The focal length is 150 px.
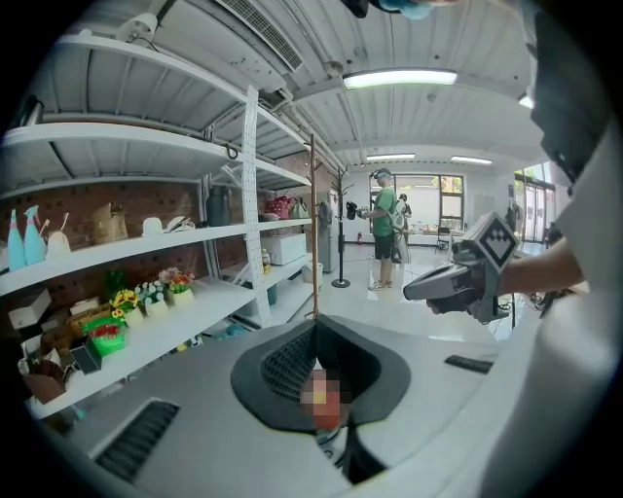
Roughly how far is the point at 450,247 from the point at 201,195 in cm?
483.4

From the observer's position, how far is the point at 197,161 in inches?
24.18

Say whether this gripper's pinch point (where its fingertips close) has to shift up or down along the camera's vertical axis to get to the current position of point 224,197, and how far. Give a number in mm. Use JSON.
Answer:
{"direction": "up", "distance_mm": 326}

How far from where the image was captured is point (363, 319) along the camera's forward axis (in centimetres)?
141.0

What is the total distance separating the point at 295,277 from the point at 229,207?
1987mm

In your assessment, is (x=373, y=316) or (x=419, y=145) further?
(x=419, y=145)

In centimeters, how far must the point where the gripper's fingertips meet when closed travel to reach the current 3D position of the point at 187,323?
80.9

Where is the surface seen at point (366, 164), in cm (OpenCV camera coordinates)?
(185.1, -296.1, 456.1)

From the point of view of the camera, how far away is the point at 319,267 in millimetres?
1961

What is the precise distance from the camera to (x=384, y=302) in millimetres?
1688

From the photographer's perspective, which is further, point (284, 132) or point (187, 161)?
point (284, 132)

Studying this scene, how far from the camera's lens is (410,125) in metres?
2.074

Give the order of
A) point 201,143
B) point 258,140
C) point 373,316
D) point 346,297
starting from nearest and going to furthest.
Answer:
point 201,143
point 258,140
point 373,316
point 346,297

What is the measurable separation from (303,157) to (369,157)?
171.9 centimetres

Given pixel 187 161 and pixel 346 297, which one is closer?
pixel 187 161

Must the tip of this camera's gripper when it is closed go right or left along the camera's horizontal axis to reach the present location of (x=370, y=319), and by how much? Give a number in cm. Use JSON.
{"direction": "right", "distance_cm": 58.8}

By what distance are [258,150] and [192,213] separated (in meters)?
1.000

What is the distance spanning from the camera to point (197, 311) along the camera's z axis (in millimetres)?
630

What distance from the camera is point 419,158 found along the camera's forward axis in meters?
3.636

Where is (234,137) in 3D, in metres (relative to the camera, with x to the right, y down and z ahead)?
(-0.756, -1.062, 1.091)

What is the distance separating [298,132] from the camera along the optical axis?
2.004 metres

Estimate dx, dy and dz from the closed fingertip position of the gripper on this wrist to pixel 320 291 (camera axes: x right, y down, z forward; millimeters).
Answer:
(95, 565, 1969)

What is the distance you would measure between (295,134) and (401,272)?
2.757 m

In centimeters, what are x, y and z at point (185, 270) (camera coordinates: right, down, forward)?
(-107.1, 18.4, 98.8)

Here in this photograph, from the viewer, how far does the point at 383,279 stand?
2042 mm

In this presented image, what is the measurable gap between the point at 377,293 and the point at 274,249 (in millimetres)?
1514

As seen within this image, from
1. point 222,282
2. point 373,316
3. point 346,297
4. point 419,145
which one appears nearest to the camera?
point 222,282
